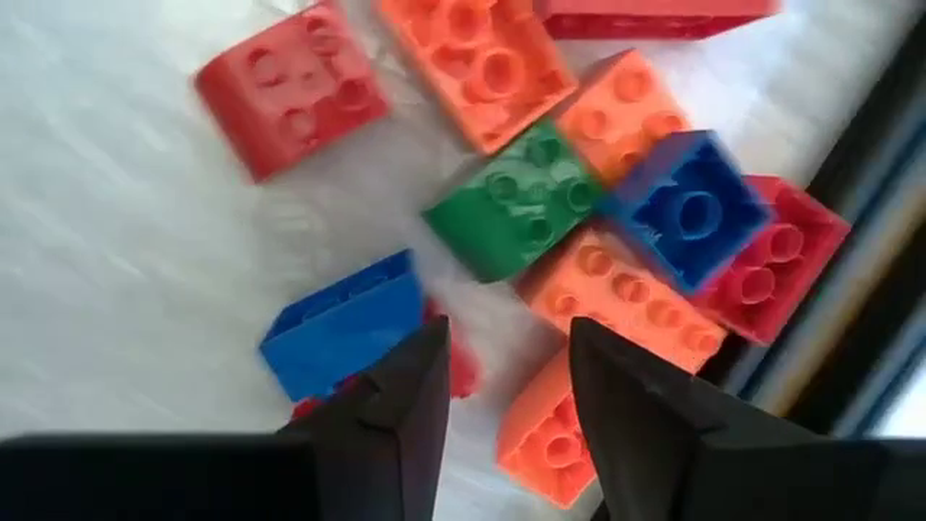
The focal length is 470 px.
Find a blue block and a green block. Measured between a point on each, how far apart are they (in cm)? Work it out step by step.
Blue block: pixel (686, 214), depth ≈ 12.7 cm
Green block: pixel (507, 216), depth ≈ 13.8 cm
Offset across the image ≈ 4.8 cm
Depth offset = 13.8 - 12.7 = 1.1 cm
Distance = √(offset across the image² + depth offset²) = √(4.8² + 1.1²) = 4.9 cm
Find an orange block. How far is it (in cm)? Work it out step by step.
Location: (622, 116)
Opposite edges: (577, 149), (661, 85)
Size in the image = √((661 - 577)² + (149 - 85)²) = 106 px
Physical size ≈ 3.1 cm
Distance = focal length · physical size / size in the image = 470 · 3.1 / 106 = 13.7 cm
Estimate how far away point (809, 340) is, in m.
0.175
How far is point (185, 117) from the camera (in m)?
0.139
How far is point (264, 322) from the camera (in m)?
0.155
